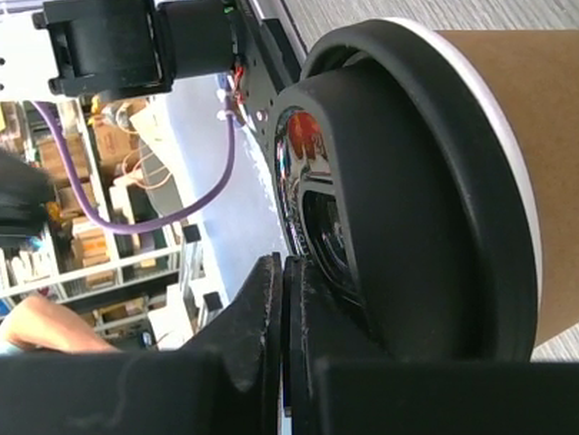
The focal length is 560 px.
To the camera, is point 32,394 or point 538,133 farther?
point 538,133

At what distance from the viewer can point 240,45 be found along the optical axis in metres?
0.449

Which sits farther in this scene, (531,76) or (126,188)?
(126,188)

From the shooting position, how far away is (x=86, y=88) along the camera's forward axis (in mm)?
407

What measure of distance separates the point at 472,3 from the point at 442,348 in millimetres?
168

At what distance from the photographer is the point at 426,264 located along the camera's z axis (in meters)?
0.091

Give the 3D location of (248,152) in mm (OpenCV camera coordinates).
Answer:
(-40, -63, 540)

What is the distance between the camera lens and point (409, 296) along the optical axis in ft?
0.299

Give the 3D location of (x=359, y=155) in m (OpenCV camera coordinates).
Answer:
(0.012, -0.010, 0.094)

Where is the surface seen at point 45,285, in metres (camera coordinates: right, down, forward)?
(-1.521, 0.421, 3.520)

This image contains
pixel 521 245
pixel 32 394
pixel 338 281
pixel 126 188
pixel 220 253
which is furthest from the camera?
pixel 126 188

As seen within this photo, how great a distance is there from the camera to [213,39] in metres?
0.444

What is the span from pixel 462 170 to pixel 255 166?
447 millimetres

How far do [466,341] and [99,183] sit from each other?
13.372 ft

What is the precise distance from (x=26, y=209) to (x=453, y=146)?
0.097m

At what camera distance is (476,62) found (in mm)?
98

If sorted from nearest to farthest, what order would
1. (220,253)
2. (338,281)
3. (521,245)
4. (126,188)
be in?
(521,245) → (338,281) → (220,253) → (126,188)

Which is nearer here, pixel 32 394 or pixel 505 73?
pixel 32 394

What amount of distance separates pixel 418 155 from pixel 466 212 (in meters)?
0.012

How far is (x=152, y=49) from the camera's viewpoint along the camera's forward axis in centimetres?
41.9

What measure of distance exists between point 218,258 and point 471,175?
2.421 ft

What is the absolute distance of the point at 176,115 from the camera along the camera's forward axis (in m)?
0.859

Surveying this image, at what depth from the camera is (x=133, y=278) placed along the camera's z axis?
12.424 feet
